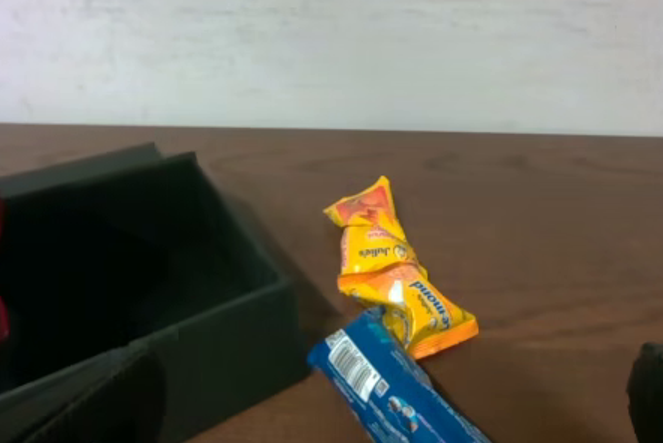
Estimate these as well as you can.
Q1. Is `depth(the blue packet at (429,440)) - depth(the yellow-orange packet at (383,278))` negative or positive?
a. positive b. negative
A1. b. negative

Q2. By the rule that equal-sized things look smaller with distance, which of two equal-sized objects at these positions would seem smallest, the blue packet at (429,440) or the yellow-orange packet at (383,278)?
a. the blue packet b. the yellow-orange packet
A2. b. the yellow-orange packet

